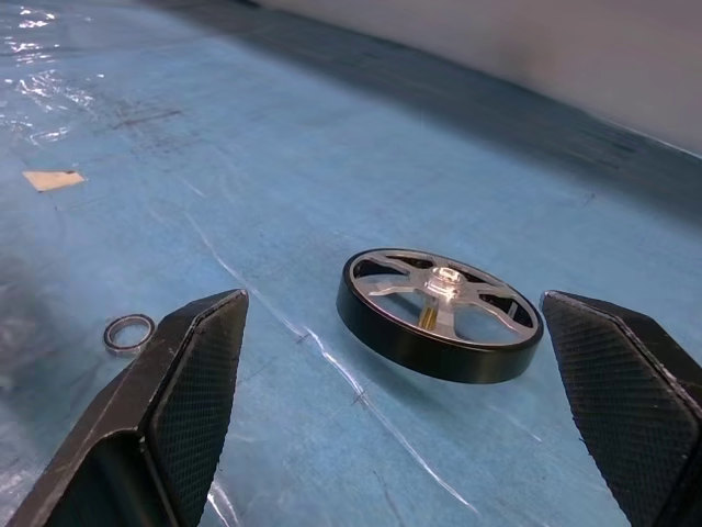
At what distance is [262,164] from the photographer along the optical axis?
301 millimetres

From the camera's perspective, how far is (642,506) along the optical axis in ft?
0.219

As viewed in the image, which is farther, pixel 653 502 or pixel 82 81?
pixel 82 81

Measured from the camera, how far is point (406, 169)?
0.326 m

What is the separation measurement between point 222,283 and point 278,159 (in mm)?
134

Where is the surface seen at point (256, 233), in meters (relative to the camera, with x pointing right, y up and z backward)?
(-0.050, 0.016, -0.241)

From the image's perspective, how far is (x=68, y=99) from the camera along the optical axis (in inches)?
13.52

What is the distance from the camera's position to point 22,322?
0.177m

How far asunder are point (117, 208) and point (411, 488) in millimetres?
210

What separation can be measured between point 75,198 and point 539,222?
29.3 cm

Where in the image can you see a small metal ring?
[129,333]

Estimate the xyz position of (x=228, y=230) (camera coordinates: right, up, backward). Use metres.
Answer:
(-0.065, 0.018, -0.241)

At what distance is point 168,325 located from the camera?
79 millimetres

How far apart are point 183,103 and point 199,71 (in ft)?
0.289

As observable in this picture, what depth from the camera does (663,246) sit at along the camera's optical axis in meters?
0.292

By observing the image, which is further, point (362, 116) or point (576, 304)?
point (362, 116)

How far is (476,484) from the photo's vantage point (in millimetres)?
152

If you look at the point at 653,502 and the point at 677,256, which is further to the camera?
the point at 677,256
